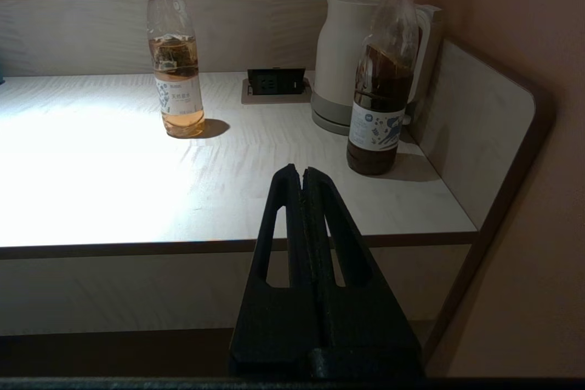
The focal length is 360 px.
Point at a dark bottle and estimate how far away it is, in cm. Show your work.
Location: (390, 45)
Edge pixels: (356, 80), (410, 88)
Size in pixels = sqrt((410 - 356)**2 + (88 - 80)**2) = 55 px
Real size ~ 6.2 cm
Distance = focal length * real size / size in pixels = 360 * 6.2 / 55 = 40.6 cm
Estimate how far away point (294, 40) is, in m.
0.756
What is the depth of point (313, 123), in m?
0.586
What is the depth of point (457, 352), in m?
0.491
